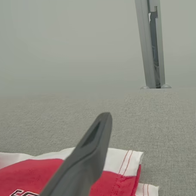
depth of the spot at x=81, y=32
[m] ~0.725m
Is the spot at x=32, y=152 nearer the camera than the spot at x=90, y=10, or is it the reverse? the spot at x=32, y=152
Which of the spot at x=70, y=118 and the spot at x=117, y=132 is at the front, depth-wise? the spot at x=117, y=132
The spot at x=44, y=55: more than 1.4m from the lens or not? no
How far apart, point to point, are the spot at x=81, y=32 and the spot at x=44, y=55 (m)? ~0.174m
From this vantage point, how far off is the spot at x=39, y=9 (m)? ~0.737m
